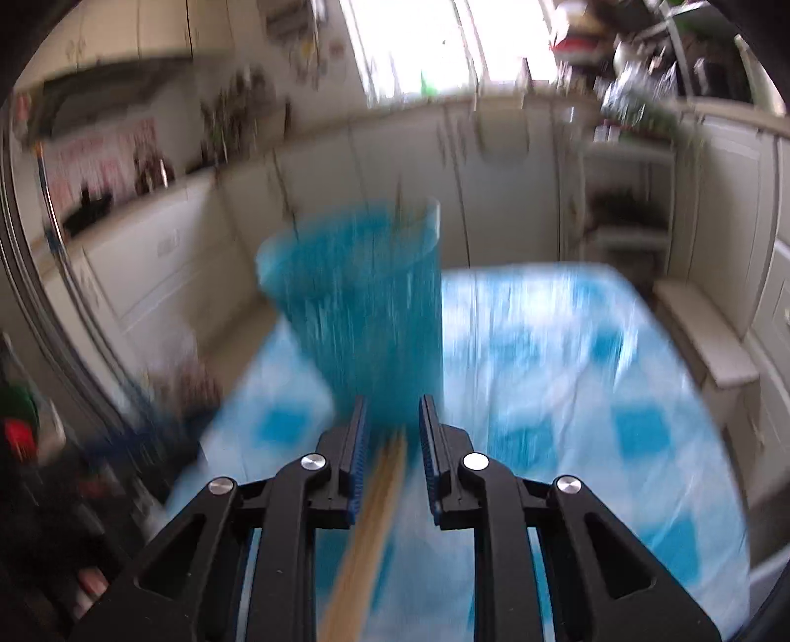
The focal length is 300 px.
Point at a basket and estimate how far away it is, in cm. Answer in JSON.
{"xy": [366, 306], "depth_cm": 19.7}
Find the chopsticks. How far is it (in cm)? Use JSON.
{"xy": [375, 519], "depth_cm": 19.9}
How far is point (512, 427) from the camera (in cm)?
24.3
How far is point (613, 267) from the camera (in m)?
0.818
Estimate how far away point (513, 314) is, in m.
0.367
